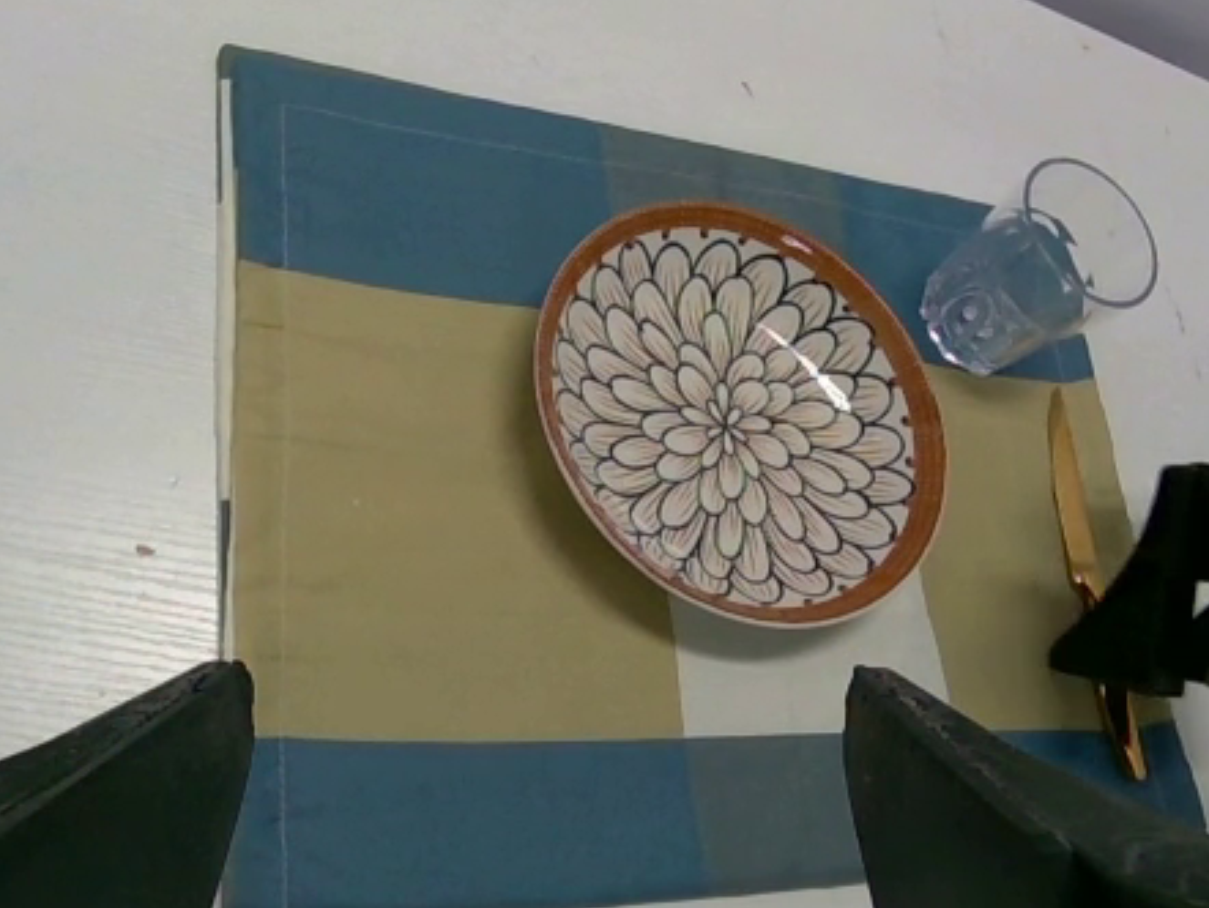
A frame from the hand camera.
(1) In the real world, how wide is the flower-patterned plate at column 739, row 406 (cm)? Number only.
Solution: 20.4
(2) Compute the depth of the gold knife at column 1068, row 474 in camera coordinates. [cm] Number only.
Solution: 58.2
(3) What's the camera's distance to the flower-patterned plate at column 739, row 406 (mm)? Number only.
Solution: 507
